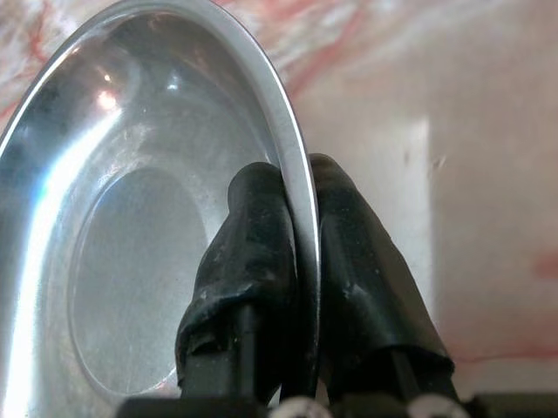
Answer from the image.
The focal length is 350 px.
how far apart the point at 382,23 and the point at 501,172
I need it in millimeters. Around 88 mm
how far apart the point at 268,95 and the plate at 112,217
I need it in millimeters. Around 107 mm
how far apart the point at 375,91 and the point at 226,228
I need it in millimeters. Around 111 mm
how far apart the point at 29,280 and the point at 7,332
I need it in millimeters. Around 23 mm
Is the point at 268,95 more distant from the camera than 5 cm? Yes
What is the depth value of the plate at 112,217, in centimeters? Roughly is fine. Around 15 cm
